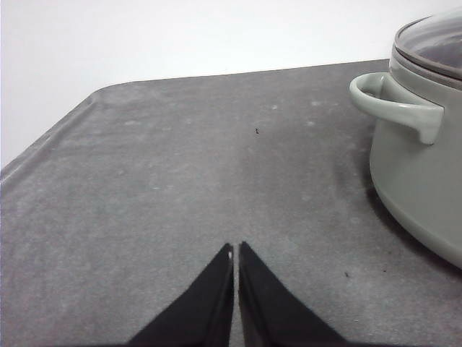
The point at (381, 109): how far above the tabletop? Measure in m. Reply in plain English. Its height is 0.123 meters.
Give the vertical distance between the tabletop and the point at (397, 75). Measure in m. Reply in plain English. Its height is 0.130 meters.
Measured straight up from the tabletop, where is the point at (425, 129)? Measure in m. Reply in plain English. It's 0.111 meters up.
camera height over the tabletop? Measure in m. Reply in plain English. It's 0.210 meters up.
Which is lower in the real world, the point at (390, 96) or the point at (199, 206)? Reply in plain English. The point at (199, 206) is lower.
